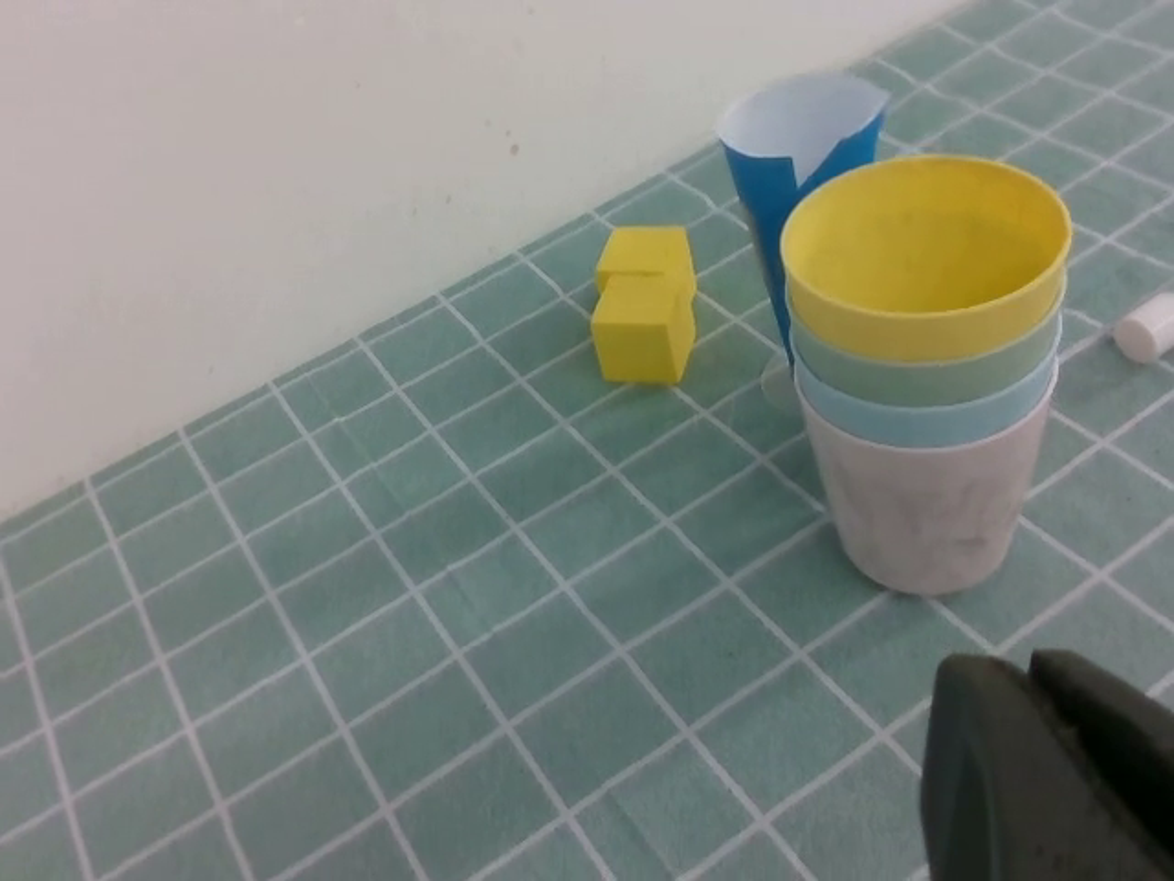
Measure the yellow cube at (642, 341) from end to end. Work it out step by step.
Real size ≈ 4.8 cm
Edge pixels: (642, 276), (642, 382)
Size in the image = 382 − 276 = 106 px
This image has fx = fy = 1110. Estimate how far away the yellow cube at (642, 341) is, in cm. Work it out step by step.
Distance = focal length × real size / size in the image = 1110 × 4.8 / 106 = 50.3 cm
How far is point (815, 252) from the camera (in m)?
0.354
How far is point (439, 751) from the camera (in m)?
0.395
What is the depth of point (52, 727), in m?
0.441
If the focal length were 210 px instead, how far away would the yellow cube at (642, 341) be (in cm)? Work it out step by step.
Distance = focal length × real size / size in the image = 210 × 4.8 / 106 = 9.5 cm
